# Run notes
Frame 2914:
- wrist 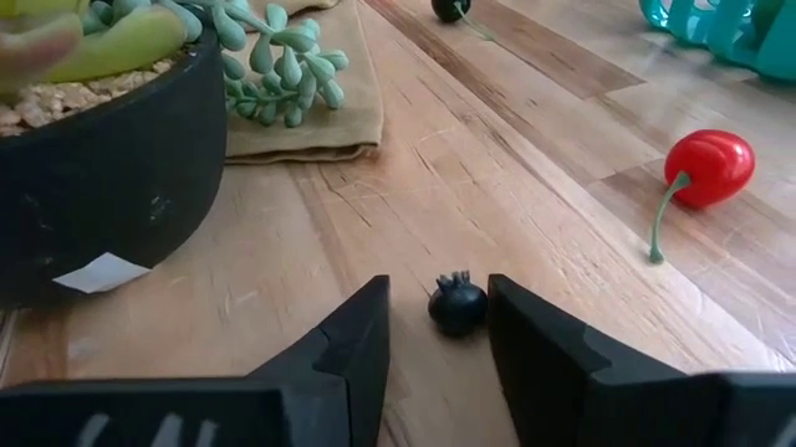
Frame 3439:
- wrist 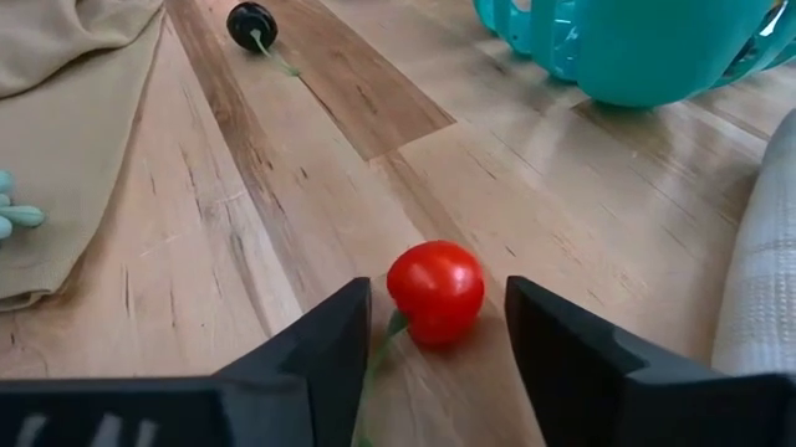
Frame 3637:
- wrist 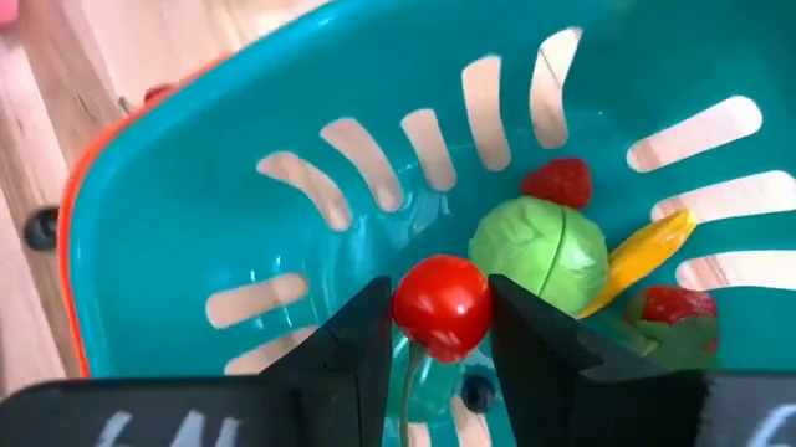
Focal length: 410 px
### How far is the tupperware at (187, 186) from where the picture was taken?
4.9 inches

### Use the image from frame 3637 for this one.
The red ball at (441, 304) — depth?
3.5 inches

